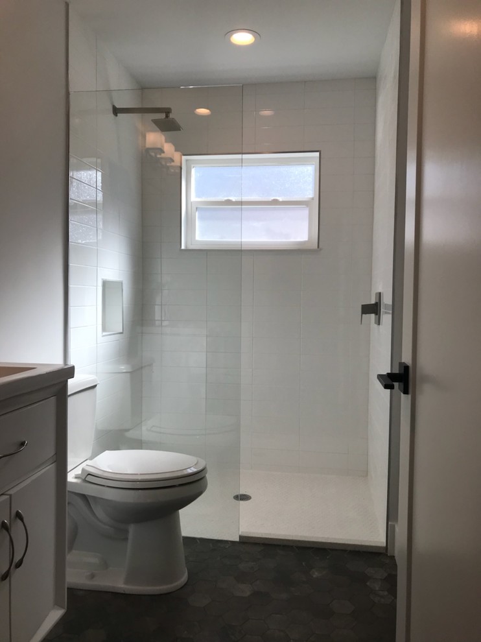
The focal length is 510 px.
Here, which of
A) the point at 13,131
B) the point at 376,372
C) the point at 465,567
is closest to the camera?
the point at 465,567

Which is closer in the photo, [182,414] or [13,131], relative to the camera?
[13,131]

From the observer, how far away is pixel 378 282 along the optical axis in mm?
2912

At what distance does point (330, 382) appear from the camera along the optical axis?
10.8 ft

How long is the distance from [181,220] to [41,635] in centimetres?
171

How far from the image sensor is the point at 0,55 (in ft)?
5.79

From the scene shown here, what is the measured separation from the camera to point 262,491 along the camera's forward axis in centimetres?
306

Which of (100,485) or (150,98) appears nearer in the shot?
(100,485)

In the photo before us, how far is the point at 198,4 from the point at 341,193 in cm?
139

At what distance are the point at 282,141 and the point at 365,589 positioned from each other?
2.58 m

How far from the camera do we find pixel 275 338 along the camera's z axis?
3342mm

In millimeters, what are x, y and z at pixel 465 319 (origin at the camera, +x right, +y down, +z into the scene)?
(373, -3, 839)

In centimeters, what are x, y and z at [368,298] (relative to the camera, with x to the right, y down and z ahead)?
(81, -14, 322)

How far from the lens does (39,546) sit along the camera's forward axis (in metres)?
1.34

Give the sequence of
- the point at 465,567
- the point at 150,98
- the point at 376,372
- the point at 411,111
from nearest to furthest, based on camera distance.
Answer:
the point at 465,567 < the point at 411,111 < the point at 150,98 < the point at 376,372

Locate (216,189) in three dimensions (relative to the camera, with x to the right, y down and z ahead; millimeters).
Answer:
(-115, -621, 2396)

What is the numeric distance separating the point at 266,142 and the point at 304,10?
1.00 metres

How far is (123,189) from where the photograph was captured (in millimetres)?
2426

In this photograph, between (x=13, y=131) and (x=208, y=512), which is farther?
(x=208, y=512)

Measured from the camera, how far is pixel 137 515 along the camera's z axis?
1969 millimetres

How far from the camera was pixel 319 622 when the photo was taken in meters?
1.80

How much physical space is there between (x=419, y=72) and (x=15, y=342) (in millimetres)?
1611

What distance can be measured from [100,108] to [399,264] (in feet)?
5.20
